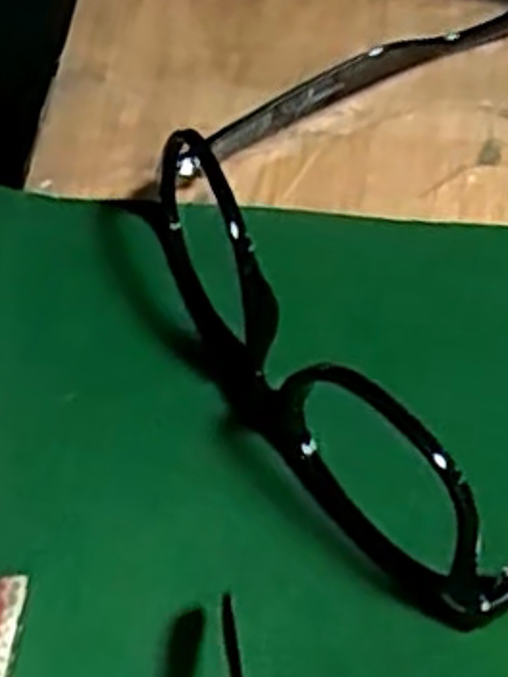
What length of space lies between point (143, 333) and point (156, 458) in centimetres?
3.5

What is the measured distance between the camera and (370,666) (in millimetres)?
264

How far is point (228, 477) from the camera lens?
0.947ft

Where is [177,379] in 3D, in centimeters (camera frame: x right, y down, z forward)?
(-1.9, 1.0, 30.0)

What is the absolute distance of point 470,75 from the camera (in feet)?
1.10

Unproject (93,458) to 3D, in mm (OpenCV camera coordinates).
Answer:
(-39, 29, 295)

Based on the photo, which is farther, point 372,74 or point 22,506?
point 372,74

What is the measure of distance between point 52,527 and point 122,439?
0.03 metres

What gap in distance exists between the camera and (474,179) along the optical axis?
32.3 cm

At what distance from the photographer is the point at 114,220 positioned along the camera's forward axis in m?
0.33

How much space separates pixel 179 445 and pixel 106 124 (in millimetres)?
107

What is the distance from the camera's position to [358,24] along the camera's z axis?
1.151ft

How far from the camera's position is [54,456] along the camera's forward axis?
0.971ft

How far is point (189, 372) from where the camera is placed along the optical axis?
300 mm

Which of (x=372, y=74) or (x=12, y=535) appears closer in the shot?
(x=12, y=535)

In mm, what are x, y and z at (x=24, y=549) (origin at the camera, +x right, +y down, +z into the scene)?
(-54, 49, 288)

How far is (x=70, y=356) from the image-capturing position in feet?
1.00

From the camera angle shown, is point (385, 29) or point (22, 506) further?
point (385, 29)

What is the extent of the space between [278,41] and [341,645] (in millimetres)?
183

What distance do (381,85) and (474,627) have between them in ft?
0.53
